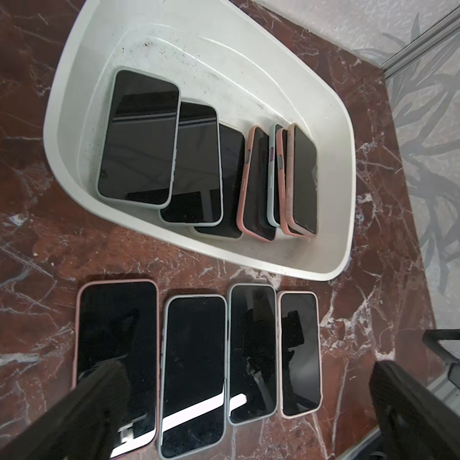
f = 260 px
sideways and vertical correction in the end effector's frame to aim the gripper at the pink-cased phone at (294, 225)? right 2.5 inches, down 2.7 inches
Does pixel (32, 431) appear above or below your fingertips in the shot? below
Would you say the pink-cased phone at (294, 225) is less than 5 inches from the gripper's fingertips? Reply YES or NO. NO
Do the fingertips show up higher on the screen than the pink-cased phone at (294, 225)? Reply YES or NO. NO
